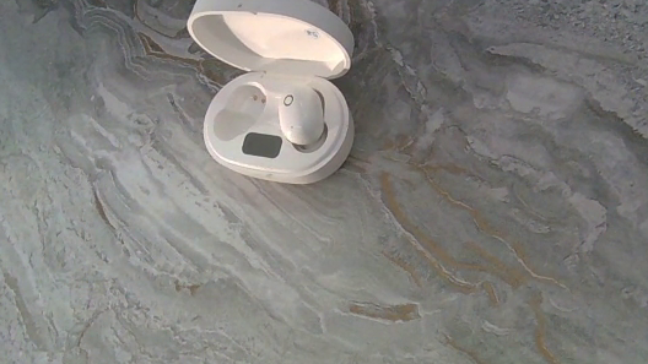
spatial distance the small white rounded plastic earbud at <301, 115> to the white charging case at <280, 36>: 3cm
the white charging case range from camera: 16cm
